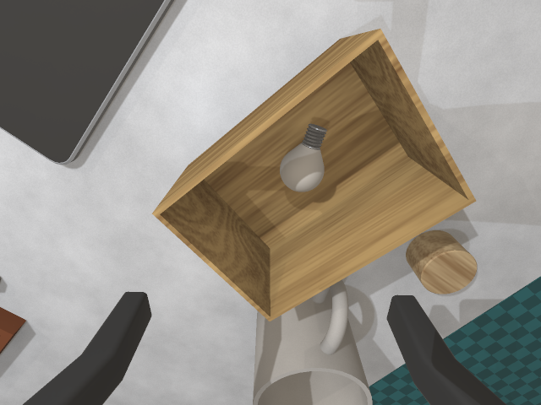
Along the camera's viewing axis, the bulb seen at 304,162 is 176 millimetres out.
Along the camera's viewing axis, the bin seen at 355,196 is 207 millimetres out.
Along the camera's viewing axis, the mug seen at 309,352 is 190 millimetres out.
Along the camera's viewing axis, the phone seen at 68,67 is 172 millimetres out.
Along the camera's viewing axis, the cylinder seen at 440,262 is 208 millimetres out.
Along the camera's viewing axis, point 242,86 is 184 millimetres out.
